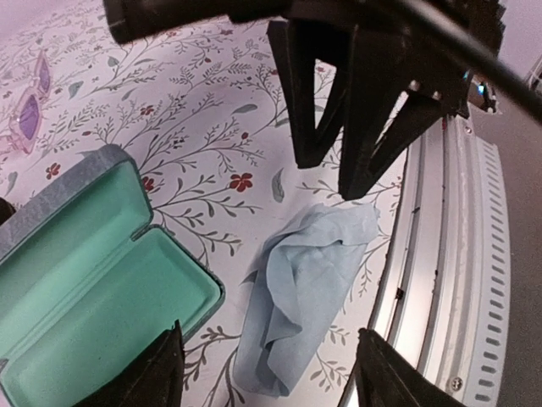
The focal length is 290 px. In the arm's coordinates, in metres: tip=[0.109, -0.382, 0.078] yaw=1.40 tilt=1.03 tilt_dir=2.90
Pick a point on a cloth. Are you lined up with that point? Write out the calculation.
Cloth: pixel (309, 263)
Going straight down, the gripper lands at: (255, 354)
Offset right in the picture ≈ 0.034 m
Offset up in the picture ≈ 0.059 m
Picture right, in the arm's axes = (cos(yaw), sin(yaw)) = (cos(1.40), sin(1.40)) = (0.170, 0.985)
Picture up, in the arm's axes = (-sin(yaw), cos(yaw)) = (-0.985, 0.170)
Move = offset right × picture right + offset up × picture up = 0.034 × (0.170, 0.985) + 0.059 × (-0.985, 0.170) = (-0.052, 0.044) m
New position = tip + move = (0.109, -0.382) + (-0.052, 0.044) = (0.057, -0.338) m
Distance to move = √((-0.052)² + 0.044²) = 0.068 m
Lined up (within 0.02 m)? 0.068 ≥ 0.02, so no
